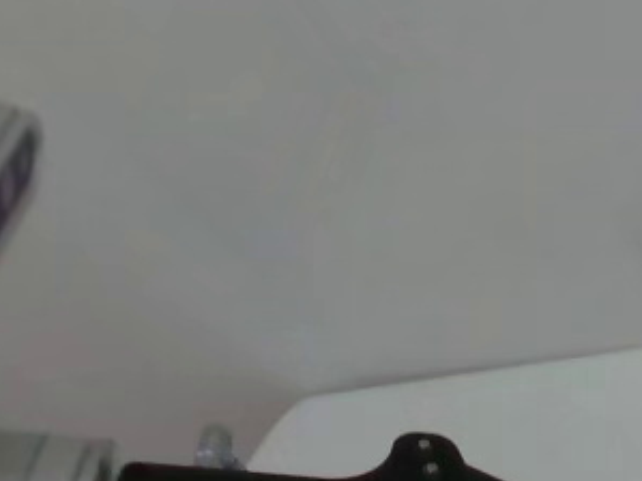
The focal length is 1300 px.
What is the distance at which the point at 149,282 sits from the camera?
2.784 ft

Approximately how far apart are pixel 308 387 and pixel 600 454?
0.283m

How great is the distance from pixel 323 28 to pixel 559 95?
0.380 feet

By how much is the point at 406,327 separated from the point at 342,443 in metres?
0.115

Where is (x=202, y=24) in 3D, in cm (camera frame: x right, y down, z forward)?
(-5.7, -10.5, 63.3)

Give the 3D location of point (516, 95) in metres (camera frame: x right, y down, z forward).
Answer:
(0.084, -0.063, 0.555)

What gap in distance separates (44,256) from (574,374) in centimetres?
39.3

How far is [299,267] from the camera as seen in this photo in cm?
75.2

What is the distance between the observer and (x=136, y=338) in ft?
3.002

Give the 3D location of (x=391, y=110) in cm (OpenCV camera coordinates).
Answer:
(3.3, -6.1, 60.6)

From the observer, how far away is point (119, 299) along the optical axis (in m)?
0.886

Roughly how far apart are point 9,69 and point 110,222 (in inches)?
4.63

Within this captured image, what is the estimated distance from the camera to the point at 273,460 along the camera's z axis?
88.6 centimetres

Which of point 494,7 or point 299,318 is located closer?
point 494,7

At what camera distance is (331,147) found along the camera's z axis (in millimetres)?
653

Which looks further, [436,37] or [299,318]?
[299,318]

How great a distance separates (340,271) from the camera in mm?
733

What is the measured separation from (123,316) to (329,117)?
0.320m

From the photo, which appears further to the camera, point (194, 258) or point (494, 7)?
point (194, 258)

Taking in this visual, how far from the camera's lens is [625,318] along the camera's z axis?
0.626 m

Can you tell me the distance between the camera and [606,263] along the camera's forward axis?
60.6 cm
